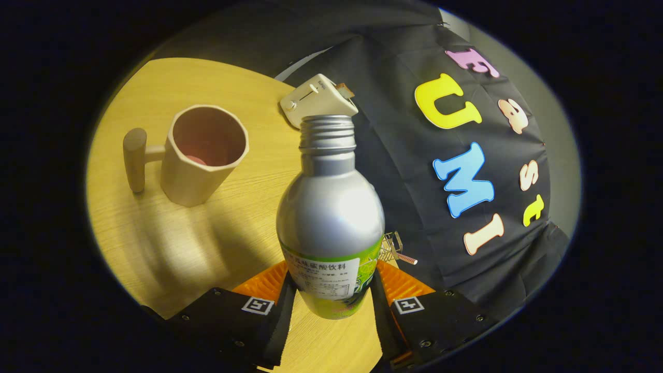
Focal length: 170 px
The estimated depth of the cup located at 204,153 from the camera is 172 millimetres.
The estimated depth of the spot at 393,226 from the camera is 744 millimetres.
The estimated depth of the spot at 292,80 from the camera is 725 millimetres.
